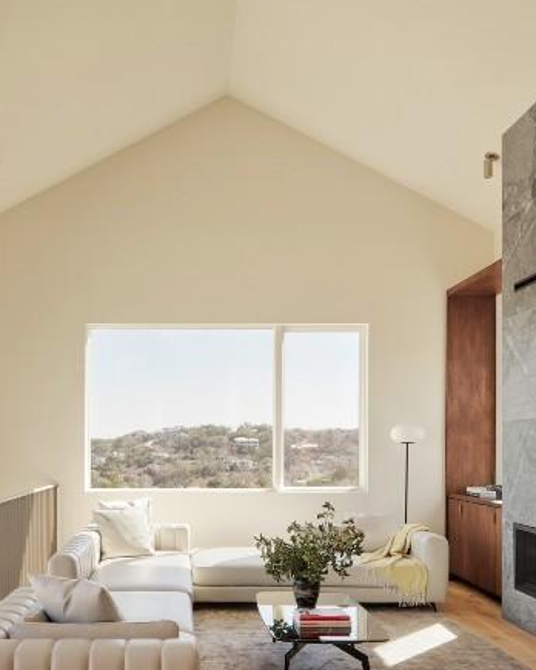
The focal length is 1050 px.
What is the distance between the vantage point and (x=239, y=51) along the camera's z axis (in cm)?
808

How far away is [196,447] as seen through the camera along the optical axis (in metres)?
9.12

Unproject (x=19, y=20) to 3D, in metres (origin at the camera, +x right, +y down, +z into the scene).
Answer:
(-1.36, -1.72, 5.69)

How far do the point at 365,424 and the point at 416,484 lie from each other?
2.22 ft

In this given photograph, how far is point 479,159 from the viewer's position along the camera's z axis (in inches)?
301

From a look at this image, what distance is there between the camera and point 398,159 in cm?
855

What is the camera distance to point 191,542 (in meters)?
8.87

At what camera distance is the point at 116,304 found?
911 centimetres

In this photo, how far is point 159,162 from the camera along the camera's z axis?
9.14 meters

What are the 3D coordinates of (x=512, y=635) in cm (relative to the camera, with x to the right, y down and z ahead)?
(152, 186, 655)

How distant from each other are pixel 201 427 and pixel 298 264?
1.65 meters

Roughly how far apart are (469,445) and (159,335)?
9.38ft

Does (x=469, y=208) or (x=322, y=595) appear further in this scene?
(x=469, y=208)

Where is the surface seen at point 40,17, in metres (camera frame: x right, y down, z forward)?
(-1.27, -1.77, 5.80)

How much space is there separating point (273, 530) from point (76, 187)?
3415 mm

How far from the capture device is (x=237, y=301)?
359 inches

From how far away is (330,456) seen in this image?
9.20 metres

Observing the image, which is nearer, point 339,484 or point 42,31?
point 42,31

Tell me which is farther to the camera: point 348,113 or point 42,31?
point 348,113

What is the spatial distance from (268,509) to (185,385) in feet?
4.19

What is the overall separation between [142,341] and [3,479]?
164 cm
